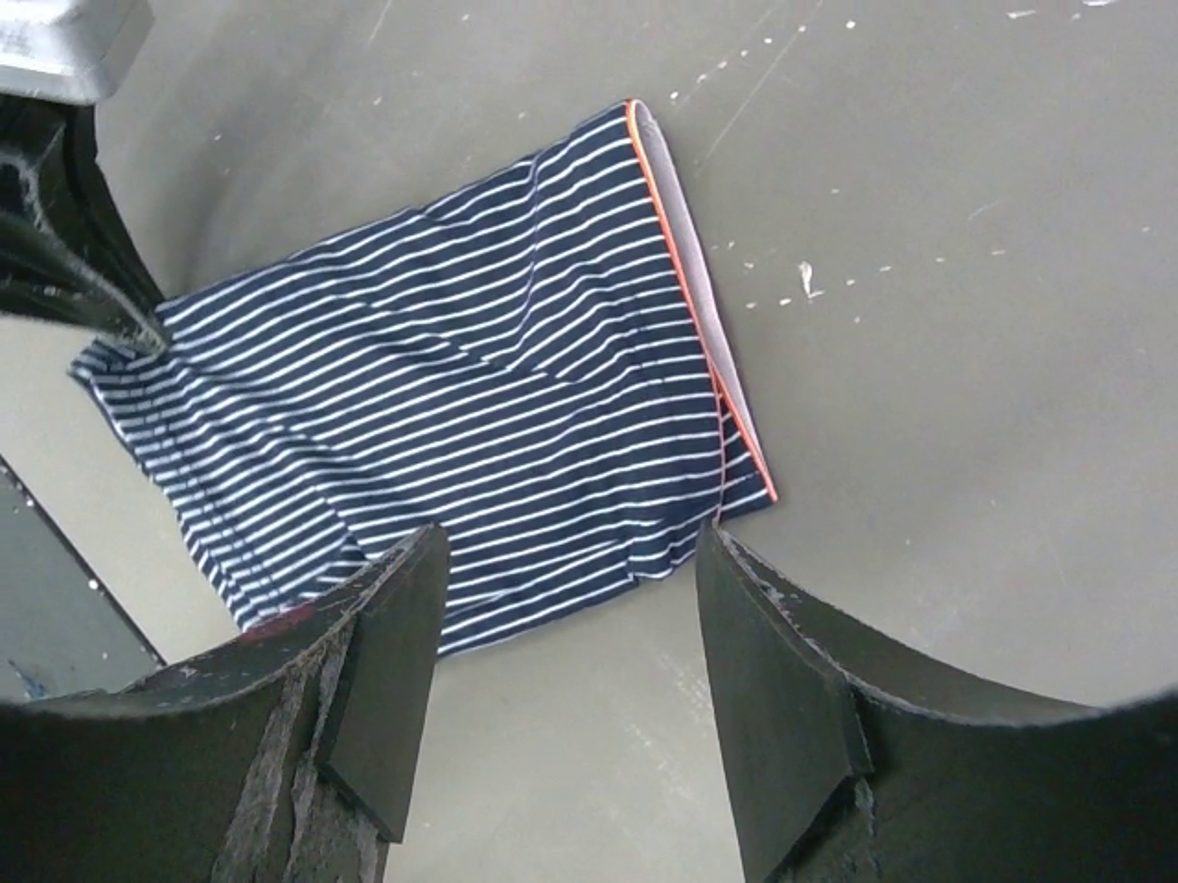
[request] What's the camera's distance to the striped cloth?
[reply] 10.7 inches
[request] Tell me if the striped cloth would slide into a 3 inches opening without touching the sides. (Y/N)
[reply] N
